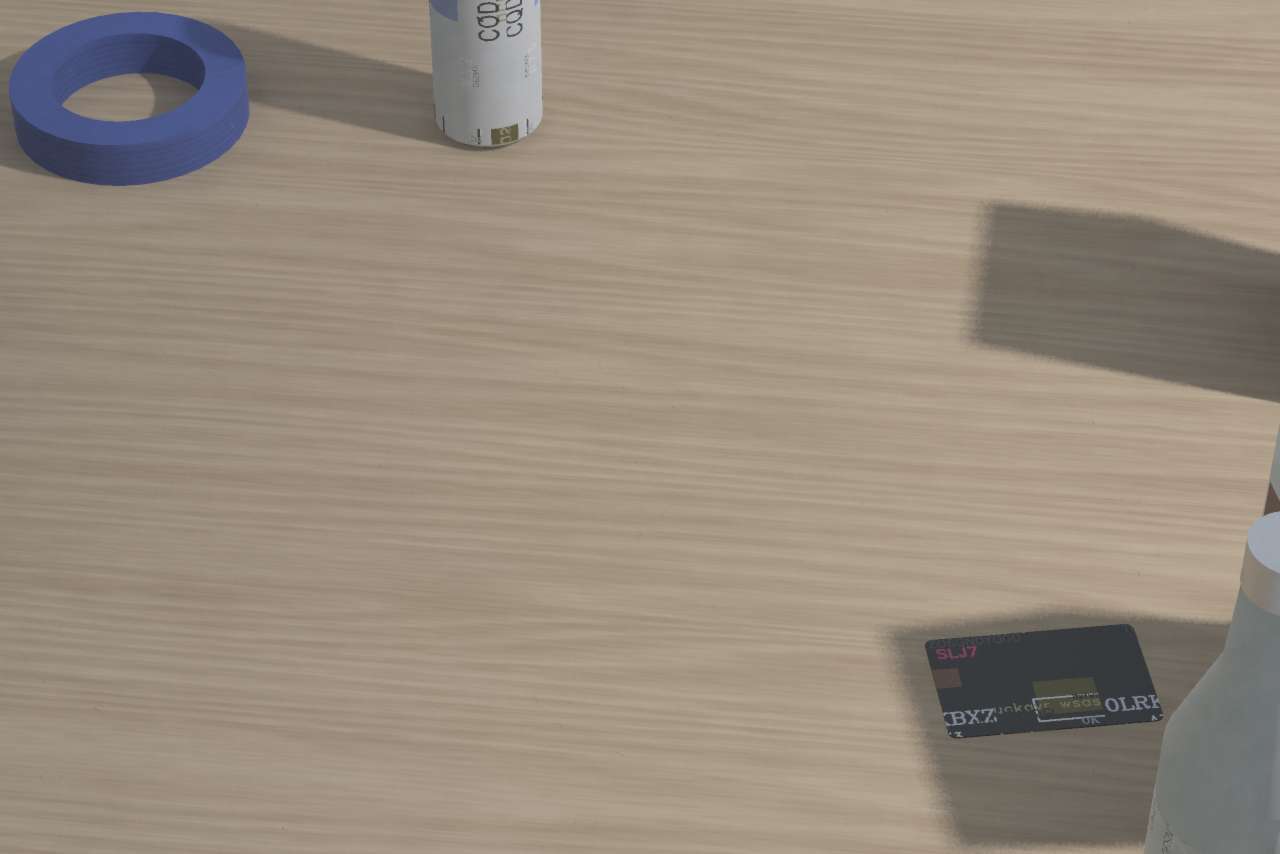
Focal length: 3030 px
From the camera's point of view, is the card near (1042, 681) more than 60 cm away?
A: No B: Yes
B

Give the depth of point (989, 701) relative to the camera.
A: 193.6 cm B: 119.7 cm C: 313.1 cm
B

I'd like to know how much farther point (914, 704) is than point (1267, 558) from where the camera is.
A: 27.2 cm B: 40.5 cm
A

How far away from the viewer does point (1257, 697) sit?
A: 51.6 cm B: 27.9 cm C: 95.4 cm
C

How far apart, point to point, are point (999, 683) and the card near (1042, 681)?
1.7 cm.

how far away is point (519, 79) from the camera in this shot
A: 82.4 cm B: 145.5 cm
B

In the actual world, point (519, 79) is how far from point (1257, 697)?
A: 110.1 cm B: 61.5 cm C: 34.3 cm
B

